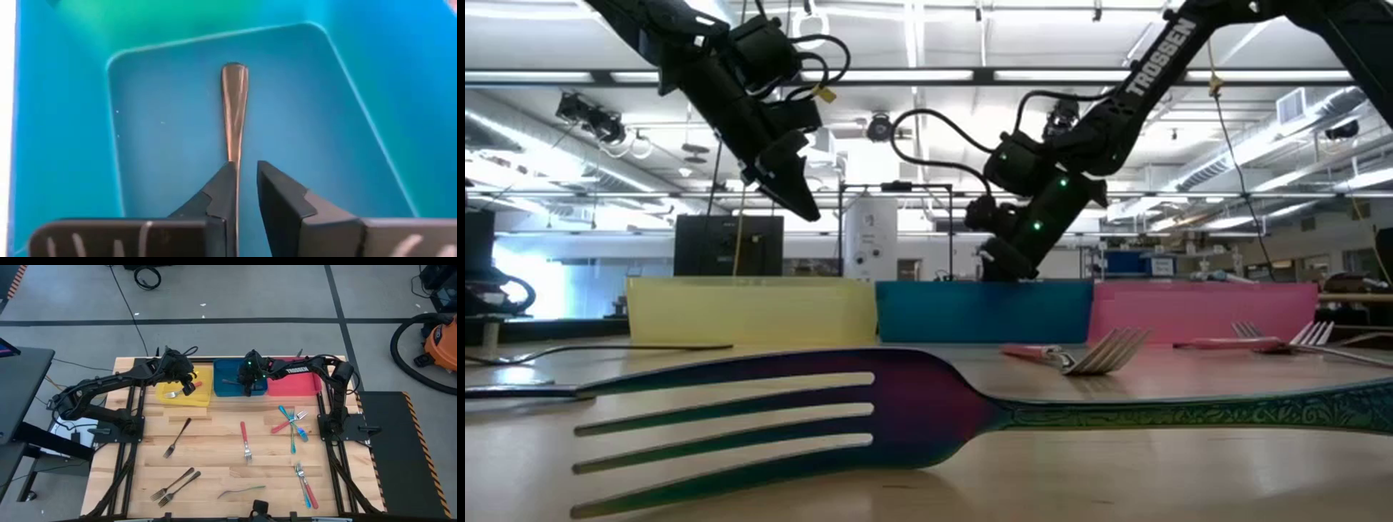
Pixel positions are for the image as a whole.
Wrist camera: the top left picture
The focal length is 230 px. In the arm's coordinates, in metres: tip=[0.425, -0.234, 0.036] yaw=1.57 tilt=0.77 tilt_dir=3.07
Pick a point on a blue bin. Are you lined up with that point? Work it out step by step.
Blue bin: pixel (179, 135)
Going straight down, the gripper lands at: (240, 181)
Error right in the picture ≈ -0.038 m
Error up in the picture ≈ 0.028 m
Picture right, in the arm's axes = (cos(yaw), sin(yaw)) = (cos(1.57), sin(1.57)) = (0.001, 1.000)
Picture up, in the arm's axes = (-sin(yaw), cos(yaw)) = (-1.000, 0.001)
Move = error right × picture right + error up × picture up = -0.038 × (0.001, 1.000) + 0.028 × (-1.000, 0.001) = (-0.028, -0.038) m
Goal = tip + move = (0.425, -0.234) + (-0.028, -0.038) = (0.397, -0.272) m
Length of the move = √((-0.028)² + (-0.038)²) = 0.047 m
Lined up (within 0.02 m)? 0.047 ≥ 0.02, so no
